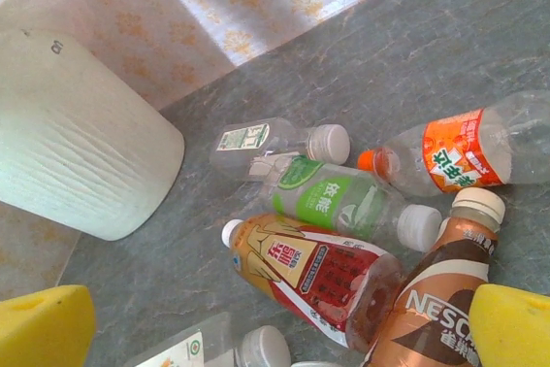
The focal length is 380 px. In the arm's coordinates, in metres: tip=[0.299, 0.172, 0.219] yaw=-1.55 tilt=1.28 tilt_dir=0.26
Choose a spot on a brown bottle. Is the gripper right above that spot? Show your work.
Brown bottle: pixel (432, 318)
Going straight down, the gripper lands: below the picture
Gap right in the picture ≈ -0.007 m
Gap up in the picture ≈ 0.039 m
Picture right, in the arm's axes = (cos(yaw), sin(yaw)) = (cos(-1.55), sin(-1.55)) = (0.021, -1.000)
Picture up, in the arm's axes = (-sin(yaw), cos(yaw)) = (1.000, 0.021)
Move = gap right · picture right + gap up · picture up = -0.007 · (0.021, -1.000) + 0.039 · (1.000, 0.021) = (0.039, 0.008) m
New position = tip + move = (0.299, 0.172) + (0.039, 0.008) = (0.338, 0.180) m
Length of the move = √(0.039² + 0.008²) = 0.040 m
Lined up (within 0.02 m)? 0.040 ≥ 0.02, so no
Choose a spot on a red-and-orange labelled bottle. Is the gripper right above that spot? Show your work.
Red-and-orange labelled bottle: pixel (315, 270)
Going straight down, the gripper lands: below the picture
Gap right in the picture ≈ -0.073 m
Gap up in the picture ≈ 0.083 m
Picture right, in the arm's axes = (cos(yaw), sin(yaw)) = (cos(-1.55), sin(-1.55)) = (0.021, -1.000)
Picture up, in the arm's axes = (-sin(yaw), cos(yaw)) = (1.000, 0.021)
Move = gap right · picture right + gap up · picture up = -0.073 · (0.021, -1.000) + 0.083 · (1.000, 0.021) = (0.081, 0.075) m
New position = tip + move = (0.299, 0.172) + (0.081, 0.075) = (0.380, 0.247) m
Length of the move = √(0.081² + 0.075²) = 0.110 m
Lined up (within 0.02 m)? 0.110 ≥ 0.02, so no
